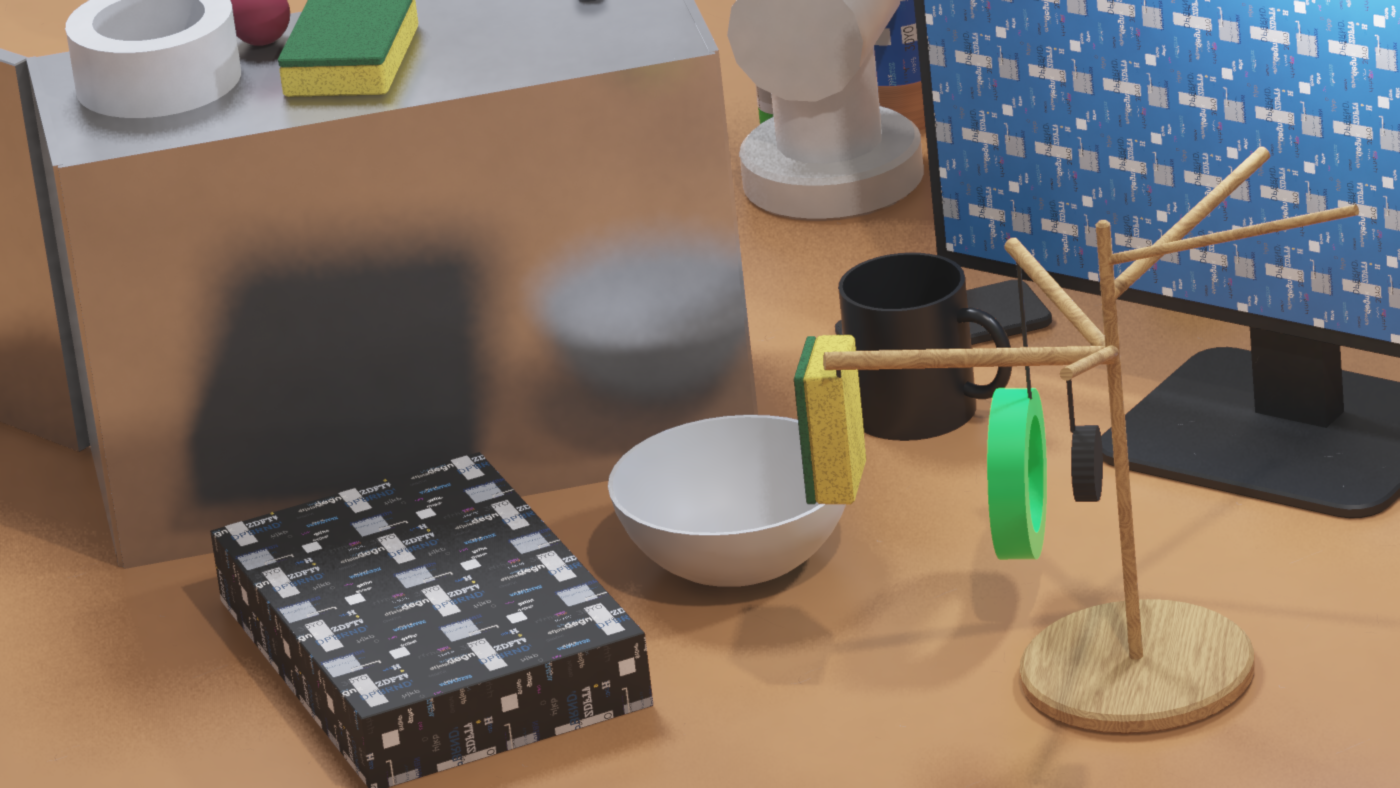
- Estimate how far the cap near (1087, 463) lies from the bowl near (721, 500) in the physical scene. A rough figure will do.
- 0.6 m
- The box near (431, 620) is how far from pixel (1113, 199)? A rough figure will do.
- 0.6 m
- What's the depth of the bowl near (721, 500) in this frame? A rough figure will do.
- 4.2 m
